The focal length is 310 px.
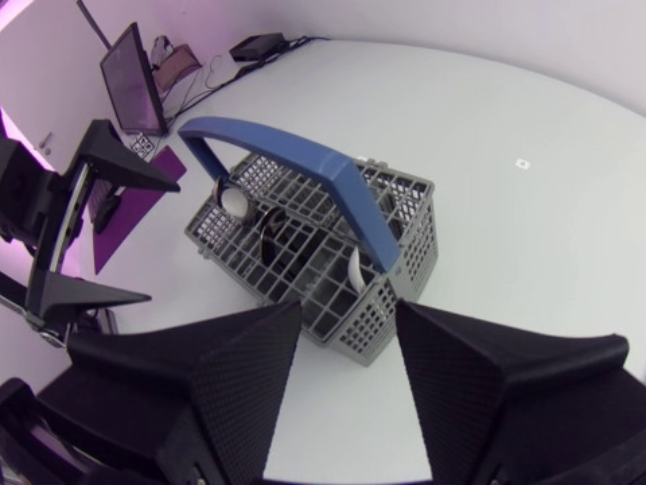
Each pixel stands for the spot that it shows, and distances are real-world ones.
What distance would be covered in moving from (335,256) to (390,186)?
0.239 feet

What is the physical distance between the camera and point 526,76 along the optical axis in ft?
1.35

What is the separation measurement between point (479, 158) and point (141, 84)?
949mm

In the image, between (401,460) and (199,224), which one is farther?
(199,224)

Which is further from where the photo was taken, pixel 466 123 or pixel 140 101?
pixel 140 101

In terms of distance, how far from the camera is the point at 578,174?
0.940ft

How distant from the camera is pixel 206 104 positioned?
85.3 cm

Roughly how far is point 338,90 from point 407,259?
488 millimetres

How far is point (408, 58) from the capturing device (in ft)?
1.87

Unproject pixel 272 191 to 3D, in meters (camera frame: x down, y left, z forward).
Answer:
(-0.047, 0.048, 0.284)

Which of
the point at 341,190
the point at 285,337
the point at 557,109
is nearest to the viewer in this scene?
the point at 285,337

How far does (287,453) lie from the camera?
0.26m

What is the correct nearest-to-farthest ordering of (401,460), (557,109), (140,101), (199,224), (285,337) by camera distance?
(285,337), (401,460), (199,224), (557,109), (140,101)

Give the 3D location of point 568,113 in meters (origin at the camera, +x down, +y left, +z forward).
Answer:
(-0.202, -0.385, 0.337)

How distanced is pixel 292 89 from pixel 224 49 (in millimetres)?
1127

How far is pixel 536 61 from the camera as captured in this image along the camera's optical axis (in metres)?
0.40

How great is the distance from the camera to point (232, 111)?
0.73 metres

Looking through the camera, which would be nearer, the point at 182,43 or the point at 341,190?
the point at 341,190

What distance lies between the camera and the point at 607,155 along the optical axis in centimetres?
27.6

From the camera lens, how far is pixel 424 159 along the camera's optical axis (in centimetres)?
39.7

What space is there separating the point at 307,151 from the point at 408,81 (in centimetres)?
48.3

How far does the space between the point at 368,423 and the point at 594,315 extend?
0.818 feet

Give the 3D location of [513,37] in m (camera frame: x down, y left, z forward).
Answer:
(-0.391, -0.354, 0.400)
